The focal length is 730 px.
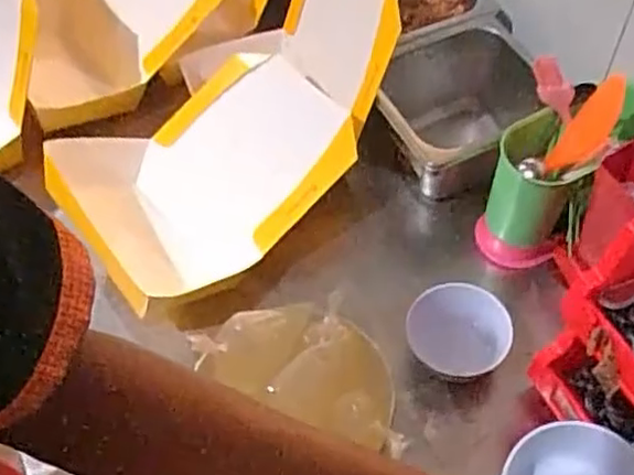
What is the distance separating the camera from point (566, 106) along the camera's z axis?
2.227 ft

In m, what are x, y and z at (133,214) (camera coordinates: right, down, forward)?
(-0.196, -0.023, 0.802)

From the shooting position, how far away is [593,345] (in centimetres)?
51.0

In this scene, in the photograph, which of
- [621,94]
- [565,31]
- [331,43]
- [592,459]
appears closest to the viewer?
[592,459]

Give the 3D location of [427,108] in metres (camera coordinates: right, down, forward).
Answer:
(0.128, -0.148, 0.859)

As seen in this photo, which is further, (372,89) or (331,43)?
(331,43)

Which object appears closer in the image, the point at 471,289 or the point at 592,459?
the point at 592,459

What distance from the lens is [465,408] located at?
2.194 feet

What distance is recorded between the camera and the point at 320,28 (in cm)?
90.6

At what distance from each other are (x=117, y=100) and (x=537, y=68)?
0.47 meters

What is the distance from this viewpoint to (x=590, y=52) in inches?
48.21

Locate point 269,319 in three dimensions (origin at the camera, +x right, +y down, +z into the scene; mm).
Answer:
(-40, 70, 623)

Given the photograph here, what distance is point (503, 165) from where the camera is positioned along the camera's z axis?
691 mm

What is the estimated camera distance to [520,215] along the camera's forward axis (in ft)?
2.38

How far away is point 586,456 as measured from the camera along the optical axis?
1.549 ft

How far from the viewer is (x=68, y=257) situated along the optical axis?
37.7 centimetres

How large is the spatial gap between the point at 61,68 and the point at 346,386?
0.61 metres

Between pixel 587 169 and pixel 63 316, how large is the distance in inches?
18.69

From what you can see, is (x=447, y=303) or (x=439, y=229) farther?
(x=439, y=229)

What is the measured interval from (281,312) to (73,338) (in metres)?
0.28

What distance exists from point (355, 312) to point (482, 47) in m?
0.33

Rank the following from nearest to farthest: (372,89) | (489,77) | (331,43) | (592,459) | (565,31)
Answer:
(592,459) → (372,89) → (489,77) → (331,43) → (565,31)

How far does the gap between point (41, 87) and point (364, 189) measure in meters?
0.47
